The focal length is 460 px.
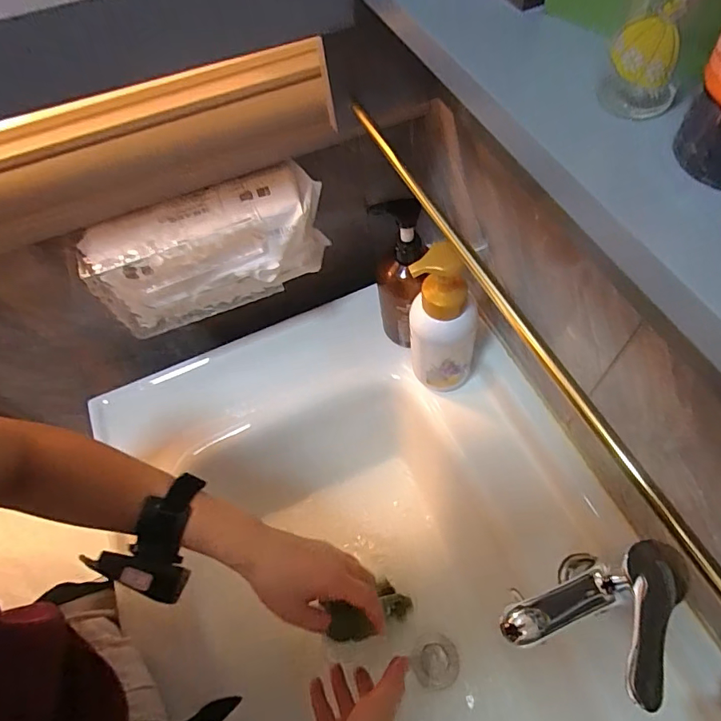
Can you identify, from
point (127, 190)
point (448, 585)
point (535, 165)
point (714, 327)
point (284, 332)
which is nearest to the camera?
point (714, 327)

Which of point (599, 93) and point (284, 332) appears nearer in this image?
point (599, 93)

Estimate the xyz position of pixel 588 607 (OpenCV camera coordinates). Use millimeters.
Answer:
(179, 192, 344)

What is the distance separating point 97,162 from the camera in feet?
1.435

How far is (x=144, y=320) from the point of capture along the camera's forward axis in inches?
20.15

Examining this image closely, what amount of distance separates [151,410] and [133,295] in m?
0.198

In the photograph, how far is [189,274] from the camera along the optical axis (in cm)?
48.7

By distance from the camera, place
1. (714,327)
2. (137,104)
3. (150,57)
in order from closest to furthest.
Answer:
(714,327), (150,57), (137,104)

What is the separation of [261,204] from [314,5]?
0.608ft

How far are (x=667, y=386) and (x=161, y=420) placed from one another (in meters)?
0.572

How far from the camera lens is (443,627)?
55.9 cm

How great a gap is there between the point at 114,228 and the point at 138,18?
0.189m

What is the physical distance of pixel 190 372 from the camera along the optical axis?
2.075ft

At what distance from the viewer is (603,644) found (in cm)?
49.9

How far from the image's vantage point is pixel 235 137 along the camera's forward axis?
46.1 cm

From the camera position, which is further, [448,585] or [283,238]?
[448,585]

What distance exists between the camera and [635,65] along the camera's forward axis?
18.2cm

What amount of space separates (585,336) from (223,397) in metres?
0.457

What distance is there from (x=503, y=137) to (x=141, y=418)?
568 millimetres

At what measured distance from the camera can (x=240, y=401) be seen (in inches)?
24.95

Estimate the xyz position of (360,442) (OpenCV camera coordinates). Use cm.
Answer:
(0.3, 11.1, 62.6)

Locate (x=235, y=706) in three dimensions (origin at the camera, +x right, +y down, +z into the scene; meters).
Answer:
(-0.115, 0.324, 0.437)

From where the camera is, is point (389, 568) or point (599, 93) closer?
point (599, 93)
